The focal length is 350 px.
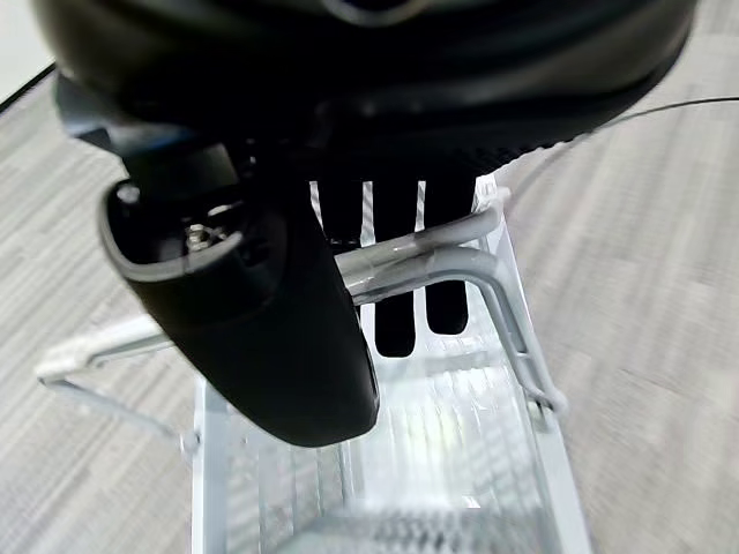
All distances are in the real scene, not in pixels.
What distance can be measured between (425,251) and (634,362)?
661 millimetres

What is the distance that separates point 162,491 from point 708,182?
1274 millimetres

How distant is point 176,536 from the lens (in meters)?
0.65

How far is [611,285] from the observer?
65.0cm

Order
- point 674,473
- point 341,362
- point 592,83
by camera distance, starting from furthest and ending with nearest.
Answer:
point 674,473
point 341,362
point 592,83

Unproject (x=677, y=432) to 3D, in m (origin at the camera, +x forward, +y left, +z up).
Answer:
(0.510, -0.458, -0.214)

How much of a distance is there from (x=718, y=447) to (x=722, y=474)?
37 millimetres

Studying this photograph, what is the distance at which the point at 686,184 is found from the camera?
0.71 metres

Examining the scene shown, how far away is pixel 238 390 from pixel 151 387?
3.236ft

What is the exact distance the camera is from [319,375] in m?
0.07

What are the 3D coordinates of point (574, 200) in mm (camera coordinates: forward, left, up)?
(767, -454, 193)

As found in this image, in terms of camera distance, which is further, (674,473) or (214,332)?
(674,473)

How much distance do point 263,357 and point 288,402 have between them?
15 millimetres

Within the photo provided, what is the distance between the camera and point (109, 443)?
32.28 inches

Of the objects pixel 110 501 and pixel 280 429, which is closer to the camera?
pixel 280 429

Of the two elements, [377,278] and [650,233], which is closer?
[377,278]

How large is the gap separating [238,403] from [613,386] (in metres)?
0.67

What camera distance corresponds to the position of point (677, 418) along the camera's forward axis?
520mm

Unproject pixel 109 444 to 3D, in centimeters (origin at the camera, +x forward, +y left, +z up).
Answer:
(82.0, 60.9, -37.1)

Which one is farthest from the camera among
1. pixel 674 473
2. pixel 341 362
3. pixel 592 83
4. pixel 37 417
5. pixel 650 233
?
pixel 37 417

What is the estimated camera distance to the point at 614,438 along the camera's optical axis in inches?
20.89

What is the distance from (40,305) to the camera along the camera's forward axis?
124.7 cm

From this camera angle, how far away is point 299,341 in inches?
2.54
